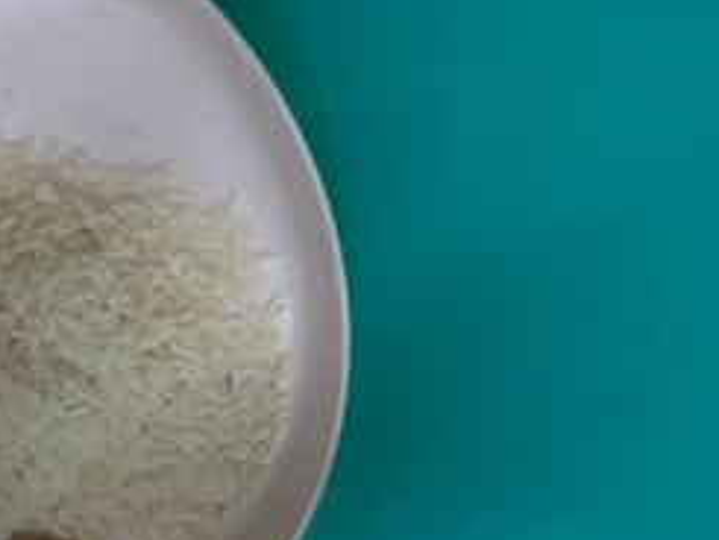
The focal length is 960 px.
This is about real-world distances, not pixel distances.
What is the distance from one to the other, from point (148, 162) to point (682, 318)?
0.413 feet

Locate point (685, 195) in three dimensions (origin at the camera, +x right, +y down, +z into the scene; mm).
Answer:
(75, -17, 217)

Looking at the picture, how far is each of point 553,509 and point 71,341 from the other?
11.8cm

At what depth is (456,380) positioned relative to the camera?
22.0cm

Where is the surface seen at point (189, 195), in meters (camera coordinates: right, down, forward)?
(-0.035, -0.015, 0.203)

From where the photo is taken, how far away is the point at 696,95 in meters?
0.214

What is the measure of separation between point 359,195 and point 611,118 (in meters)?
0.059

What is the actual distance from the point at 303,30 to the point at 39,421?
0.097 metres

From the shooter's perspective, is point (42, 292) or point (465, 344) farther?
point (465, 344)

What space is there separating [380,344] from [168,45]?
0.253ft

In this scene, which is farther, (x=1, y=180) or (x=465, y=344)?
(x=465, y=344)

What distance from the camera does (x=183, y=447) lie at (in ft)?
0.686

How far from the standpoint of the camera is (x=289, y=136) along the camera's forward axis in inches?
7.29

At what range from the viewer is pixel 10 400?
7.64 inches

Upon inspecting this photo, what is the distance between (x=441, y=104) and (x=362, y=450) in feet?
0.263

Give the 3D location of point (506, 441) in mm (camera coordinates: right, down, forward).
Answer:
(35, 41, 223)

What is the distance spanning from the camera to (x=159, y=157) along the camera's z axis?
202 millimetres

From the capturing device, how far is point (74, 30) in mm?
197

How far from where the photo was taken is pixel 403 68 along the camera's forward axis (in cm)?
20.8

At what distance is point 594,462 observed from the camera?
0.741ft
